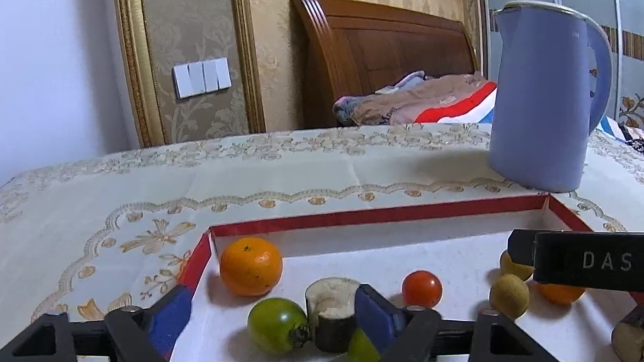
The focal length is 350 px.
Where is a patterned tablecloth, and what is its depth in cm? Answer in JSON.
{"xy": [93, 197], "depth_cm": 44.7}
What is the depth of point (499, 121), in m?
0.373
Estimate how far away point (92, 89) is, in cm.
79.6
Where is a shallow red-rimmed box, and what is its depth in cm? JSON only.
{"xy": [369, 217], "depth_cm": 26.5}
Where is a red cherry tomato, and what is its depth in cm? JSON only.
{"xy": [422, 288], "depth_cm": 19.9}
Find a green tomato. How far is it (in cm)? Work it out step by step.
Position in the image: (277, 325)
Endpoints: (250, 334), (306, 317)
Size in pixels = √((306 − 250)² + (334 − 317)²) = 59 px
True size ≈ 3.3 cm
Depth = focal length × true size / size in pixels = 350 × 3.3 / 59 = 19.6 cm
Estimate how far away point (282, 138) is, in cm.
57.8
